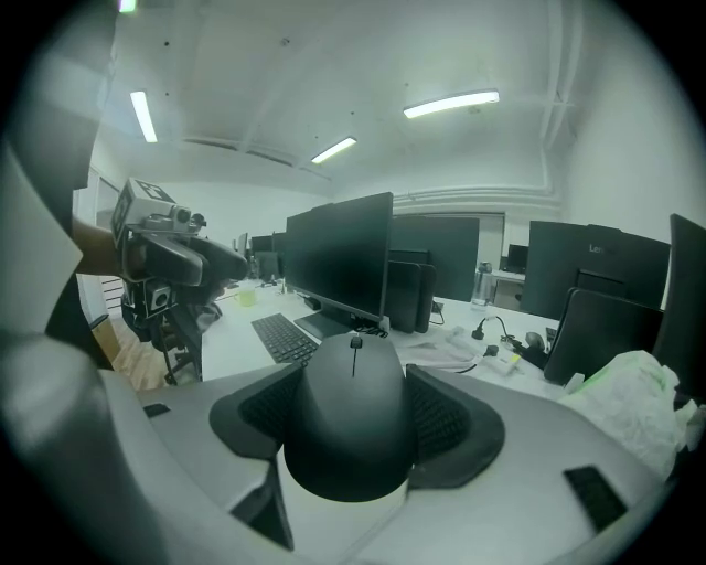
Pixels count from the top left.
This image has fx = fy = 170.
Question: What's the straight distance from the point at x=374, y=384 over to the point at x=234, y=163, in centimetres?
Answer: about 469.8 centimetres

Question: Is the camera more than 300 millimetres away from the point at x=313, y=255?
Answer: yes

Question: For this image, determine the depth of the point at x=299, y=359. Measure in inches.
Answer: about 16.1 inches

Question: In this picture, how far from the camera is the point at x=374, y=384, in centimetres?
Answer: about 7.6 centimetres

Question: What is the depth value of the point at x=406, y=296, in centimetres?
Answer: about 51.8 centimetres

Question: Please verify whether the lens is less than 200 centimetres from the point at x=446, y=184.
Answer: no

